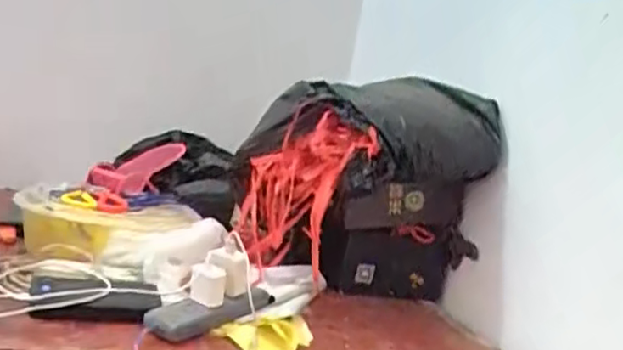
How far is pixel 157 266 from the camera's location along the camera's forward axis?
0.91 m

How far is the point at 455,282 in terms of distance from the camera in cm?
112.2

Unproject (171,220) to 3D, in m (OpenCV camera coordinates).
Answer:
(-0.214, 0.070, 1.012)

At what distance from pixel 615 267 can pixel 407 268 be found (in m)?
0.33

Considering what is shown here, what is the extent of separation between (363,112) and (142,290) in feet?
1.33

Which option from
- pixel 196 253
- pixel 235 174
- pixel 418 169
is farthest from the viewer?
pixel 235 174

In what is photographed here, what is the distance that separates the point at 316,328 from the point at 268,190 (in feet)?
0.82

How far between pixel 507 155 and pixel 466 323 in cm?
30.2

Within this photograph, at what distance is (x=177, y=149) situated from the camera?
3.630ft

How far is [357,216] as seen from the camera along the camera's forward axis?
1.03 metres

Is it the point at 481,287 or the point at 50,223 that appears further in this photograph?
the point at 481,287

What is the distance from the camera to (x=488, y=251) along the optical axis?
3.605 feet

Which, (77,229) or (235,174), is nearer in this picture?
(77,229)

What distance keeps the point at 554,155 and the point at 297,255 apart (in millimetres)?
431

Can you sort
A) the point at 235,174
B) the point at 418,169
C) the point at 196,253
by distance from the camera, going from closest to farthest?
the point at 196,253 < the point at 418,169 < the point at 235,174

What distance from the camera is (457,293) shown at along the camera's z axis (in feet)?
3.65

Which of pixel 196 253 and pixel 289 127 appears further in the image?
pixel 289 127

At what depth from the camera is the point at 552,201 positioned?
1.04 metres

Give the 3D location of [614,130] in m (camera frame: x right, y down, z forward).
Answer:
(0.455, -0.067, 0.991)

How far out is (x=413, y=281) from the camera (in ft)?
3.79

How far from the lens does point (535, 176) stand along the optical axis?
1037 millimetres

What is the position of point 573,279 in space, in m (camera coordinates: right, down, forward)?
(0.423, 0.170, 1.069)

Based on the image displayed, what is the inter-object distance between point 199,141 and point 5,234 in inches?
16.28
